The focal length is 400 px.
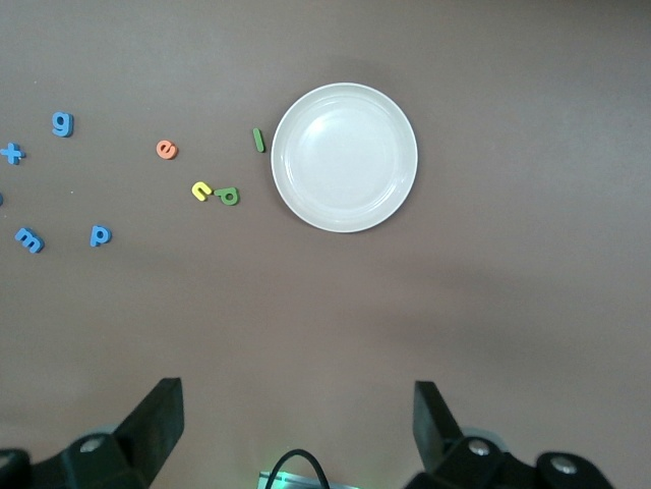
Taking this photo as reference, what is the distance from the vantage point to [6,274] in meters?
0.613

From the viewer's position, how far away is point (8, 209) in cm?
58.8

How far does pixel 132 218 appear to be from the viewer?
585mm

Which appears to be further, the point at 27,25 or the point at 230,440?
the point at 230,440

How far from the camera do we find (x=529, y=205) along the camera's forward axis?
0.558 meters

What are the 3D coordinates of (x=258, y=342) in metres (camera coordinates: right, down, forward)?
(-0.109, 0.153, 0.622)

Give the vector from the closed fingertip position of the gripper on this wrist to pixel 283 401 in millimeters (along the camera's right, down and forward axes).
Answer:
(-62, 195, 479)

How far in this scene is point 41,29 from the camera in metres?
0.530

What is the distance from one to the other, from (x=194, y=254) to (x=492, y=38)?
1.679 feet

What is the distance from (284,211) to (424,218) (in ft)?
0.667

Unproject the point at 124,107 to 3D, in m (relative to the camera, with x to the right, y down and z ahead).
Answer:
(-0.286, -0.195, 0.549)

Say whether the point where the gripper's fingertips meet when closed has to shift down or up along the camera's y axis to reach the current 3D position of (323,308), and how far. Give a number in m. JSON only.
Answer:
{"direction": "down", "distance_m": 0.035}

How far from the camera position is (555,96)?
20.65 inches

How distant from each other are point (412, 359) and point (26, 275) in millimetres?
619

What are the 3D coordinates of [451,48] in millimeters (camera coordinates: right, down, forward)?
(163, -261, 516)

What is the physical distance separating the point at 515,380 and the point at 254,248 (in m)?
0.458

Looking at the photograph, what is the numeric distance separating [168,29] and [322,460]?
2.302 feet

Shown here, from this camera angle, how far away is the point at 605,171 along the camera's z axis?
0.544 m

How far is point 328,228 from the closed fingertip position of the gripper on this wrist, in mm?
406

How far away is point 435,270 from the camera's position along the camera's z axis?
584mm

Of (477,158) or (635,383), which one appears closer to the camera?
(477,158)

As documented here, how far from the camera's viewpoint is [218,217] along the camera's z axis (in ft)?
1.904

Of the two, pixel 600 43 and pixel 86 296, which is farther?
pixel 86 296

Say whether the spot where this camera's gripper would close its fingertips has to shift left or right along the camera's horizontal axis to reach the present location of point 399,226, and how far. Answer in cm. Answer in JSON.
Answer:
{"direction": "right", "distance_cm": 11.4}

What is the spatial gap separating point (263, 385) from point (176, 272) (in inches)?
9.01
